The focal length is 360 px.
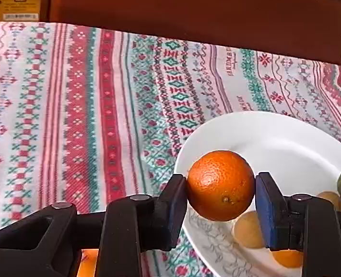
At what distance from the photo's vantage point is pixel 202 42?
1.299 ft

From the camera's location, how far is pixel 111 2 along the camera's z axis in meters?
0.34

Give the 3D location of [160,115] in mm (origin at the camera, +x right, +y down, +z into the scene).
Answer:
(-9, -20, 317)

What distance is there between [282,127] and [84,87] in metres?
0.19

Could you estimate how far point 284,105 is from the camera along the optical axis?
1.245 ft

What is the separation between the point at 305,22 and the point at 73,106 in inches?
11.29

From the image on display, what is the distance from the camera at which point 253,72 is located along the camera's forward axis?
1.323 ft

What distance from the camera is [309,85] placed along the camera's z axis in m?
0.42

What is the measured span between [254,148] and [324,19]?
8.18 inches

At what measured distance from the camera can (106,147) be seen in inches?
10.89

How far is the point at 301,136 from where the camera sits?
13.06 inches

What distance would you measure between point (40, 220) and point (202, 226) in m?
0.16

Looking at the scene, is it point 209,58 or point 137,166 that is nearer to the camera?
point 137,166

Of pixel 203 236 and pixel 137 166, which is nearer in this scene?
pixel 203 236

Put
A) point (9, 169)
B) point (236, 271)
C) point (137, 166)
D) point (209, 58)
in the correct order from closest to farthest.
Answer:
point (236, 271) → point (9, 169) → point (137, 166) → point (209, 58)

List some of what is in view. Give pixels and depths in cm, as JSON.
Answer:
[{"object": "round orange mandarin", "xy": [221, 192], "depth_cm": 14.4}]

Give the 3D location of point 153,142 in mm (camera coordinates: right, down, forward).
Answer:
(-14, 3, 295)

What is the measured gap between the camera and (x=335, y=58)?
44.5cm
